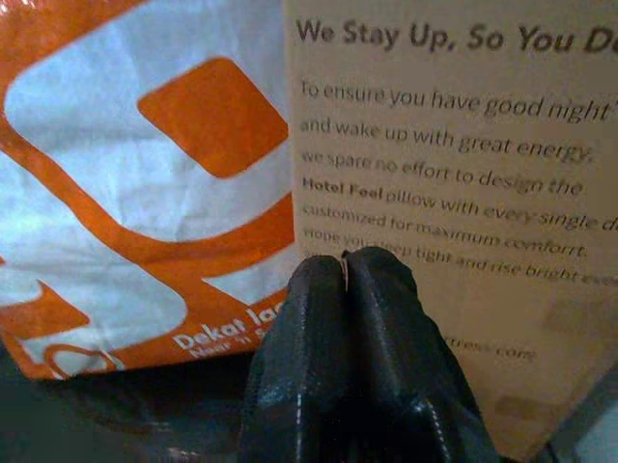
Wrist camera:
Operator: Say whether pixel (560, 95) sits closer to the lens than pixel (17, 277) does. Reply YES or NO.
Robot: YES
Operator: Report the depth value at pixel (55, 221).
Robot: In this image, the depth of pixel (55, 221) is roughly 228mm.
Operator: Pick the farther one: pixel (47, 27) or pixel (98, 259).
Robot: Comparing how far pixel (47, 27) and pixel (98, 259) are from the camera, the farther is pixel (98, 259).
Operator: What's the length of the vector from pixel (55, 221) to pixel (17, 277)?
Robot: Straight-line distance, pixel (55, 221) to pixel (17, 277): 63mm.
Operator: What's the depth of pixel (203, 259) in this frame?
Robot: Seen from the camera, pixel (203, 259) lies at a depth of 243mm.
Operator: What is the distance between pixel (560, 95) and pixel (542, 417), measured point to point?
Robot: The distance separating pixel (560, 95) and pixel (542, 417) is roughly 191mm.
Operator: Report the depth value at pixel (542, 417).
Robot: The distance from the camera to pixel (542, 417) is 226mm.
